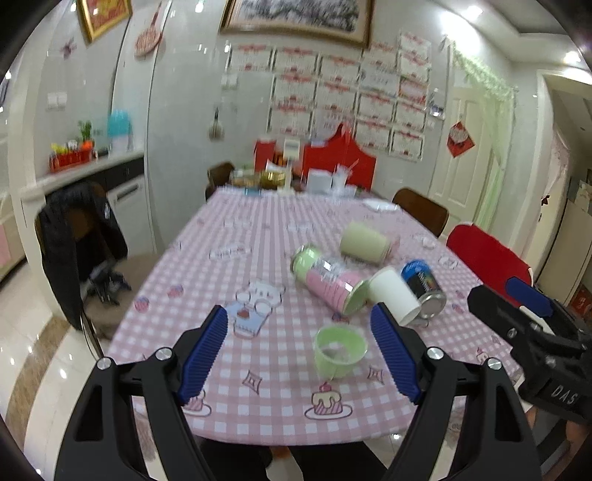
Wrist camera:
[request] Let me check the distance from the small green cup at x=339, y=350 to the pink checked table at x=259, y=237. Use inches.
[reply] Approximately 13.9 inches.
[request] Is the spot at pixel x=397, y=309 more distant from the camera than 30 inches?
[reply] no
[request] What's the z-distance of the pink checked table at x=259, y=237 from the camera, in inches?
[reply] Roughly 22.1 inches from the viewpoint.
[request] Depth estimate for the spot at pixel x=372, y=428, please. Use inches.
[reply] It's 7.3 inches away.
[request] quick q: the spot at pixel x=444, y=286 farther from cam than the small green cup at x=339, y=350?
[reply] yes
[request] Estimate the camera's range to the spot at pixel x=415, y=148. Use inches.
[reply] The depth is 53.1 inches.
